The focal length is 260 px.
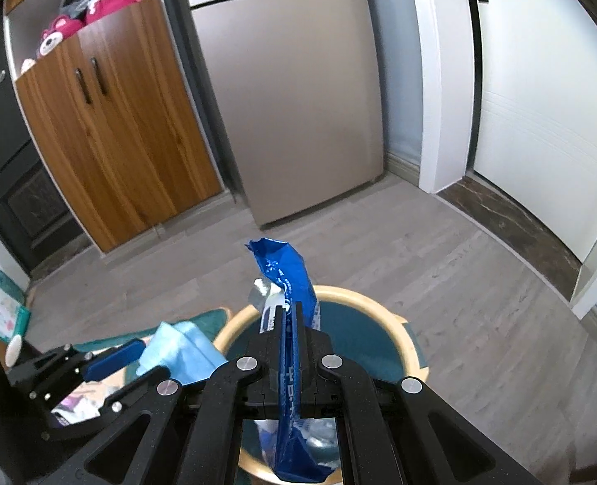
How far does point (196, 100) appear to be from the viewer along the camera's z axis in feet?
2.455

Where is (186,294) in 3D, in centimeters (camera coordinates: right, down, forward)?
(-35.1, 16.1, 73.4)

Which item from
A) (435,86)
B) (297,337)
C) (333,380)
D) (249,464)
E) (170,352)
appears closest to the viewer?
(333,380)

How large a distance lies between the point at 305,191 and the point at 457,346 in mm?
663

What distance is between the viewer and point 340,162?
0.857 meters

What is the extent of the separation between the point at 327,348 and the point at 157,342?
14.8cm

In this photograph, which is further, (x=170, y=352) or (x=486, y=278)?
(x=486, y=278)

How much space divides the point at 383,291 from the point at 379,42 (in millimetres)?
863

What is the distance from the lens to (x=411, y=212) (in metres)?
0.837

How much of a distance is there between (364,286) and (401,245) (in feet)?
0.628

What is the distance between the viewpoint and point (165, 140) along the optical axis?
29.80 inches

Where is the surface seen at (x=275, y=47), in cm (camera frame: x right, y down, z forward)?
(-5.6, -52.9, 54.3)

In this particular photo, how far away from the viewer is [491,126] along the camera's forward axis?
769 mm

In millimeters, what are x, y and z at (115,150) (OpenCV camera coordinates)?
(-629, -326, 674)

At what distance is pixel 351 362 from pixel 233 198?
1030mm

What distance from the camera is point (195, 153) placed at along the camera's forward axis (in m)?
0.842

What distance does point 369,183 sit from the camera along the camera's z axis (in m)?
1.003

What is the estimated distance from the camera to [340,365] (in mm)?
76

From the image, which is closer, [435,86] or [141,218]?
[435,86]

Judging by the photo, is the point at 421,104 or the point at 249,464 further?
the point at 421,104

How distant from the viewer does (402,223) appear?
80.6 cm

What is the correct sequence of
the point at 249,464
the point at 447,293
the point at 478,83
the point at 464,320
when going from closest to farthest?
the point at 249,464 < the point at 464,320 < the point at 447,293 < the point at 478,83

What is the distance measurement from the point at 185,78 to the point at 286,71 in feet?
1.192
